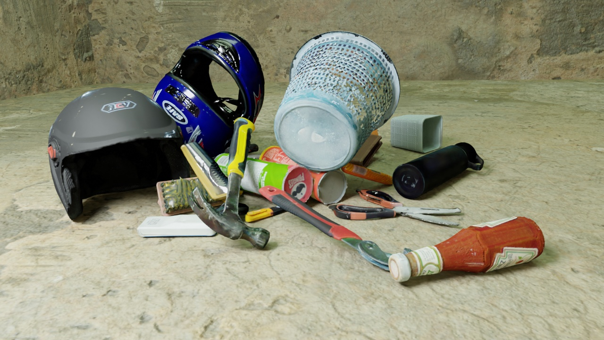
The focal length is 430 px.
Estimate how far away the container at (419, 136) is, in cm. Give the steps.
Edges: (390, 133), (442, 133)
Real size across the view ~ 13.8 cm
Apparent size = 442 - 390 = 52 px
Distance = focal length * real size / apparent size = 430 * 13.8 / 52 = 114.1 cm
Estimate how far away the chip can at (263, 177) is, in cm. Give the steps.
Edges: (220, 169), (313, 185)
Real size across the view ~ 18.2 cm
Apparent size = sqrt((313 - 220)**2 + (185 - 169)**2) = 94 px
Distance = focal length * real size / apparent size = 430 * 18.2 / 94 = 83.3 cm
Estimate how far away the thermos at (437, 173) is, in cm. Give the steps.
Edges: (395, 187), (476, 151)
Real size across the view ~ 18.0 cm
Apparent size = sqrt((476 - 395)**2 + (187 - 151)**2) = 89 px
Distance = focal length * real size / apparent size = 430 * 18.0 / 89 = 87.0 cm
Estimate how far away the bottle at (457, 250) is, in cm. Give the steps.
Edges: (389, 268), (543, 235)
Real size across the view ~ 20.3 cm
Apparent size = sqrt((543 - 389)**2 + (268 - 235)**2) = 157 px
Distance = focal length * real size / apparent size = 430 * 20.3 / 157 = 55.6 cm
